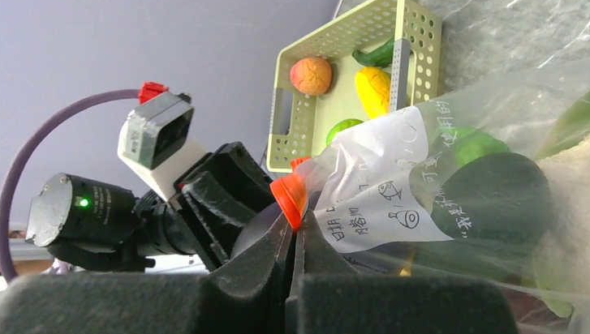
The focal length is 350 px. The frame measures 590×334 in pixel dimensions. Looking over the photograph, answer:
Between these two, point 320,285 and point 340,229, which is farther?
point 340,229

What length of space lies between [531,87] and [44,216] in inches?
16.86

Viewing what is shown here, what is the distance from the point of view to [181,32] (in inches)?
24.02

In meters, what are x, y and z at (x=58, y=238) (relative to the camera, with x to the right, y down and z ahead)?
(-0.170, 0.052, 0.259)

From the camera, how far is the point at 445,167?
177mm

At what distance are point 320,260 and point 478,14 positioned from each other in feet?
1.309

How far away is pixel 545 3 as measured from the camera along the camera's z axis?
0.317 metres

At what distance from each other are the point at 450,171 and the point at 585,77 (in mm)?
210

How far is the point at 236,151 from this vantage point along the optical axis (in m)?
0.294

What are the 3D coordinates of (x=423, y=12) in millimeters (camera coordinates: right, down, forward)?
(144, -173, 388)

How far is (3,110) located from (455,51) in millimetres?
677

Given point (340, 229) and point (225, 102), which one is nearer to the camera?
point (340, 229)

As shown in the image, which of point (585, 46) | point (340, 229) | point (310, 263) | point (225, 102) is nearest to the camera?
point (310, 263)

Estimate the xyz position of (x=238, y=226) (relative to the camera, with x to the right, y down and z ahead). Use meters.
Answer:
(-0.042, 0.044, 0.262)

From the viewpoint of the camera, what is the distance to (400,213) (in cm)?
16.0

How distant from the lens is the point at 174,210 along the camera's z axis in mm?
262

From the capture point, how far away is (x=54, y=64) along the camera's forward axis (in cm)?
57.1

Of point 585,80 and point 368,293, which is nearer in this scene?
point 368,293

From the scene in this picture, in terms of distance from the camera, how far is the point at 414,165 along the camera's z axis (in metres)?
0.169

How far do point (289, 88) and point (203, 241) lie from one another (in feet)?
1.317

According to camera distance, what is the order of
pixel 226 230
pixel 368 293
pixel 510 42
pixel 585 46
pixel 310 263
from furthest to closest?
pixel 510 42, pixel 585 46, pixel 226 230, pixel 310 263, pixel 368 293

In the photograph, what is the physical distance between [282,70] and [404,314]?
2.000 ft

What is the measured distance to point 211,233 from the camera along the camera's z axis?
259 mm
